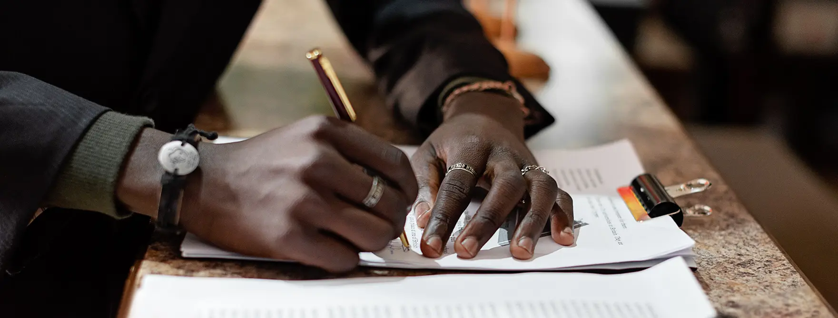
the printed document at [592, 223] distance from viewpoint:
576 millimeters
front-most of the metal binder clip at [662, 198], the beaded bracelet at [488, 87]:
the metal binder clip
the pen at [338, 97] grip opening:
10 millimeters
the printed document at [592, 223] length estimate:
285 millimeters
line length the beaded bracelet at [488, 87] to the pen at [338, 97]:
169 millimeters
